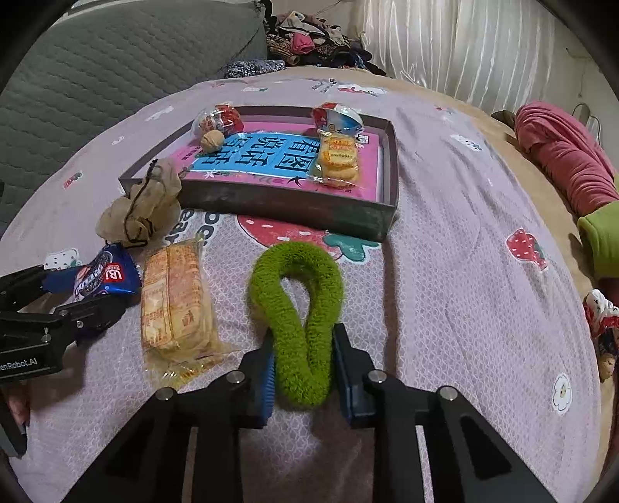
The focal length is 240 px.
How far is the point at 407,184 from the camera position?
0.740 feet

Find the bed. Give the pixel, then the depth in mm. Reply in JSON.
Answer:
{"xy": [445, 271], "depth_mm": 154}

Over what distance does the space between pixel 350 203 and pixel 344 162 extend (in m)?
0.060

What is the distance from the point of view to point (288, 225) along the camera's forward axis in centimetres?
18.8

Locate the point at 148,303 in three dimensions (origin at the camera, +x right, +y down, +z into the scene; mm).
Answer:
(-84, 17, 105)

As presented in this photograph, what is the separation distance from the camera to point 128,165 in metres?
0.270

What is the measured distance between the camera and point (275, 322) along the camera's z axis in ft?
0.347

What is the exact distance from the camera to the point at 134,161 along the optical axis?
0.276 meters

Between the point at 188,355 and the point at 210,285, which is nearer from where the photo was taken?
the point at 188,355

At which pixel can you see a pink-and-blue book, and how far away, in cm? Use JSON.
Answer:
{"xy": [271, 155], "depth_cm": 25.7}

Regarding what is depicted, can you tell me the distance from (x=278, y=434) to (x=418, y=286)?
0.122 meters

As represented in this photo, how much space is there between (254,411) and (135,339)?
10.2 centimetres

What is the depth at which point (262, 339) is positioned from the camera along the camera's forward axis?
4.79 inches

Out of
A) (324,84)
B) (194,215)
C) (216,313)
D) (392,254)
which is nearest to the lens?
(216,313)

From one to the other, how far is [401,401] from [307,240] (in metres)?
0.136

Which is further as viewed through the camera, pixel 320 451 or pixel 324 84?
pixel 324 84

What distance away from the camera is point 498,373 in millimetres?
102

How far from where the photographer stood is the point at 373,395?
71 mm

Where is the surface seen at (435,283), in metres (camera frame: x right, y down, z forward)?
(0.088, 0.009, 0.147)

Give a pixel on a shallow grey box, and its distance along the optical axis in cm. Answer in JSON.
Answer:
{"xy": [294, 211], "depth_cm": 18.3}
